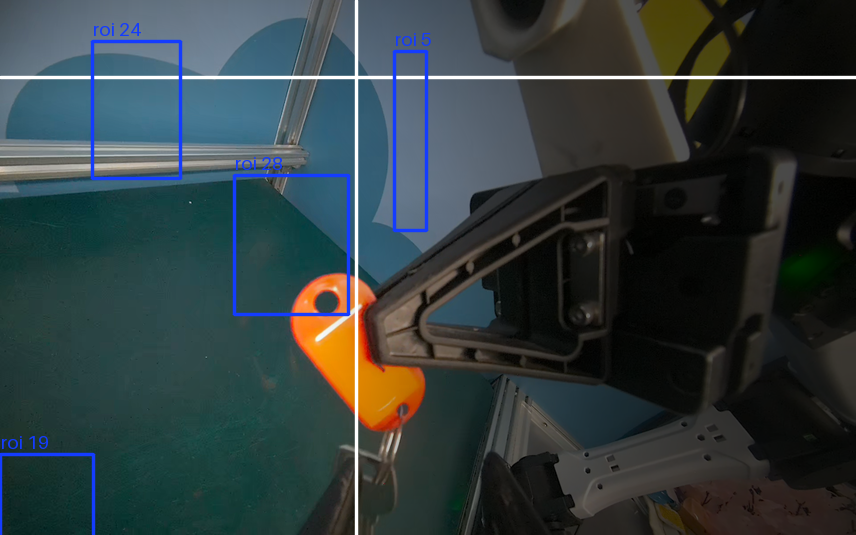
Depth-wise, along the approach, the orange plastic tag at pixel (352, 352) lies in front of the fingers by 0.6 cm.
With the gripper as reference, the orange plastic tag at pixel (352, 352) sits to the left.
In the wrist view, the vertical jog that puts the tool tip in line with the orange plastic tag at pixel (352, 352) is 3.8 cm up.
